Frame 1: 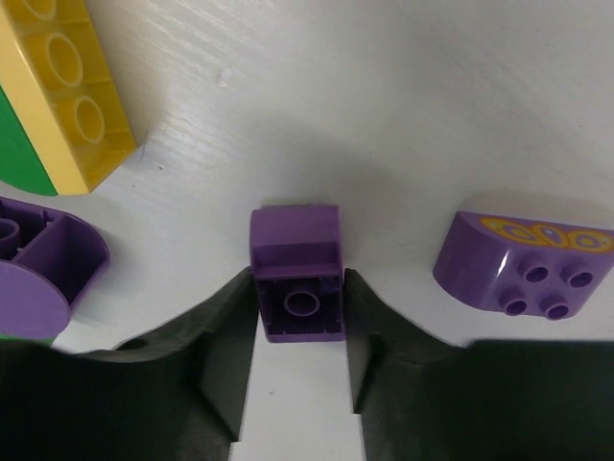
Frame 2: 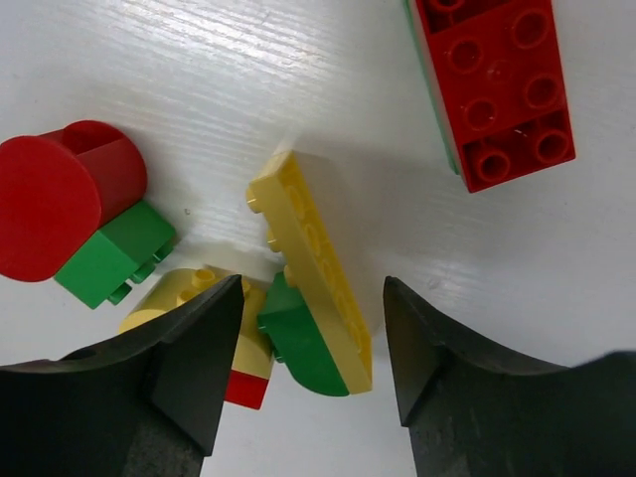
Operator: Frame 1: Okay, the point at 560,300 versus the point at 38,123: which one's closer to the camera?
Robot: the point at 38,123
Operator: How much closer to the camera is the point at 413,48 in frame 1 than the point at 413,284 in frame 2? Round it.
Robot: 6 cm
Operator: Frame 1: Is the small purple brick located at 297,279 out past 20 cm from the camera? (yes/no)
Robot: no
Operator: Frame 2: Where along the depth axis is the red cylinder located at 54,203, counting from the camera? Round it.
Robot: 13 cm
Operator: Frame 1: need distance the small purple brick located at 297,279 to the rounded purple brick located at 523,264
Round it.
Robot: 8 cm
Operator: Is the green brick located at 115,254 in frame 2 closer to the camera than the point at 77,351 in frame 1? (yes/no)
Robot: yes
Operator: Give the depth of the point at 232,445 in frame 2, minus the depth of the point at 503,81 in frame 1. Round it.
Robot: 11 cm
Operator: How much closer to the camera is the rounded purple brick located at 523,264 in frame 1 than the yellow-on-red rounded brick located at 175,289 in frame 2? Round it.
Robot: 3 cm
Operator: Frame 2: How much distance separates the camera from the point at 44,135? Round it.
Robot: 12 cm
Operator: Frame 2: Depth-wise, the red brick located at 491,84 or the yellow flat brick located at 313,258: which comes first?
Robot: the red brick
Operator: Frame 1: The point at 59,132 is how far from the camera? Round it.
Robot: 9 cm
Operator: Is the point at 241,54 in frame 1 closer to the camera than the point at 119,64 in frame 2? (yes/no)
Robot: yes
